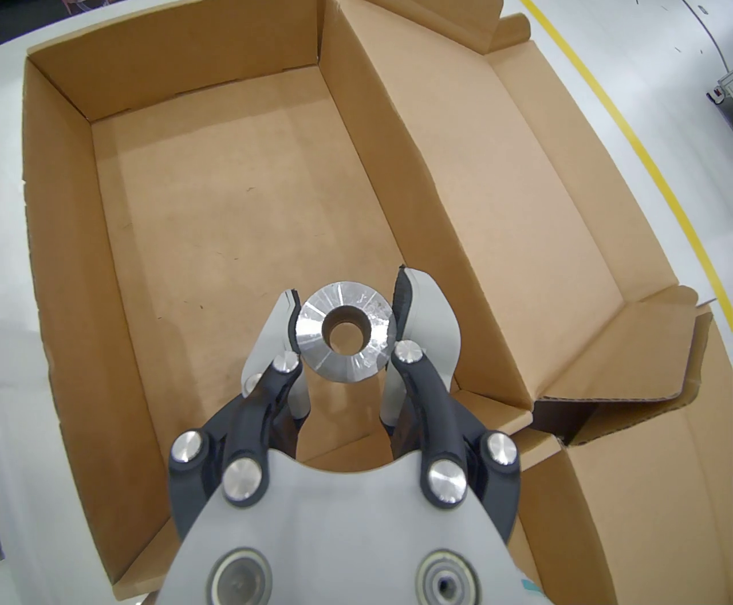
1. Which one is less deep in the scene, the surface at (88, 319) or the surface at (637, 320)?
the surface at (88, 319)
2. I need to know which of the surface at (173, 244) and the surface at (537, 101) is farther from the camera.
the surface at (537, 101)
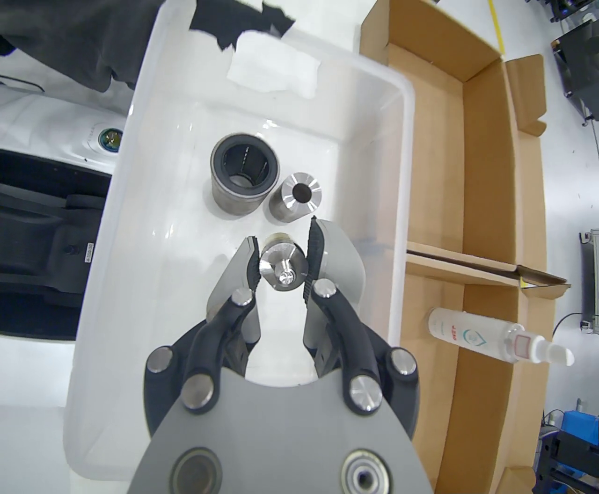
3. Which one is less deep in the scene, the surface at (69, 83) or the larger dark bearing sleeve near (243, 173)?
the larger dark bearing sleeve near (243, 173)
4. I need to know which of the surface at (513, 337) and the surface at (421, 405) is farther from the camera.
the surface at (421, 405)
